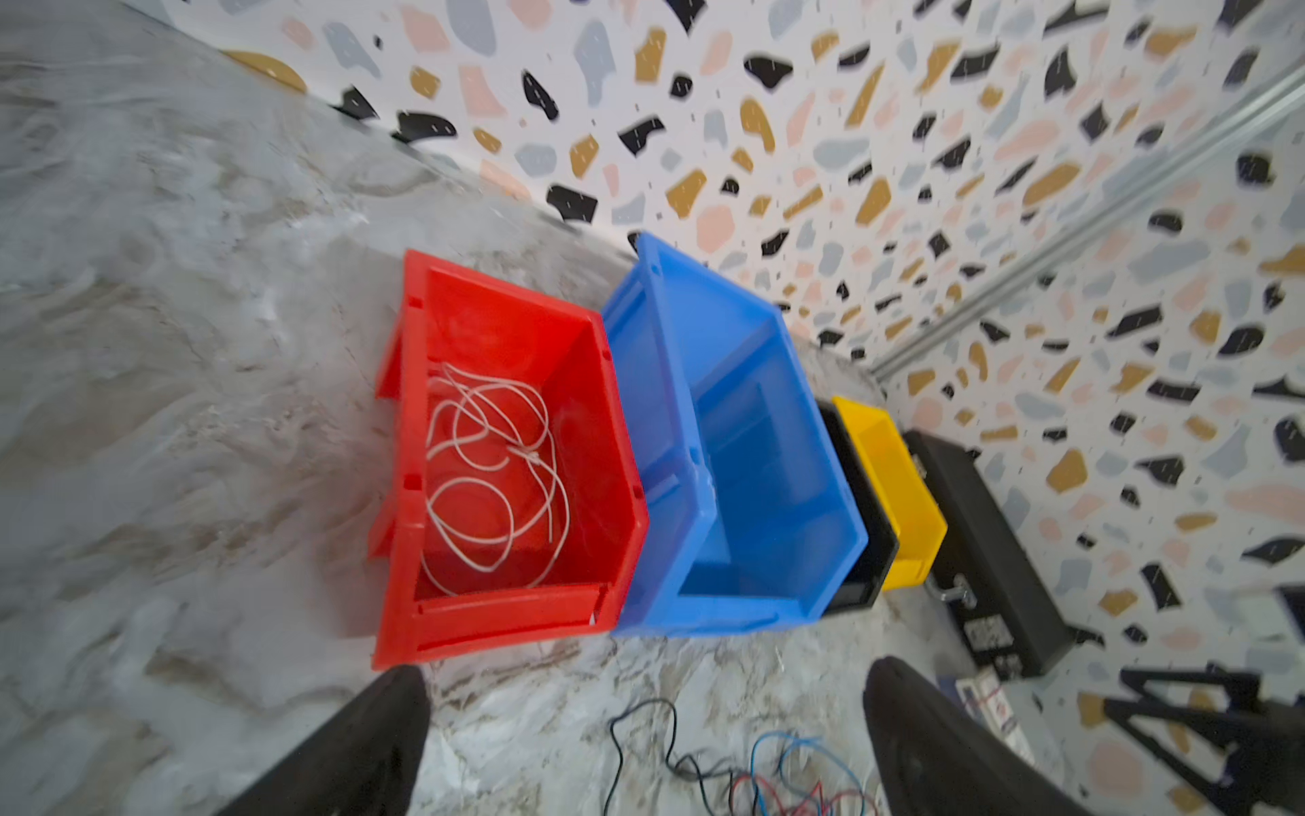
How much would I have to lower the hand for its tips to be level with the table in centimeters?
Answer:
17.2 cm.
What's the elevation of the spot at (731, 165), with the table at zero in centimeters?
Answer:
12.5 cm.
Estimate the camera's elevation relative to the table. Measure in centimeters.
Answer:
25.9 cm.
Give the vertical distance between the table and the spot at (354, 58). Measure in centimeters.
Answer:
3.8 cm.
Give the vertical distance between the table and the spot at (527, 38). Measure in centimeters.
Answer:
11.4 cm.
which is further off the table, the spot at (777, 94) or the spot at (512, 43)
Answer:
The spot at (777, 94).
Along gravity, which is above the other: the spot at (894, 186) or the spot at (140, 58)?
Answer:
The spot at (894, 186).
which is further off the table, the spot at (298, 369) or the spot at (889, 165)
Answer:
The spot at (889, 165).
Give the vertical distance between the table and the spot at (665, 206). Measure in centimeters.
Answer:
5.4 cm.
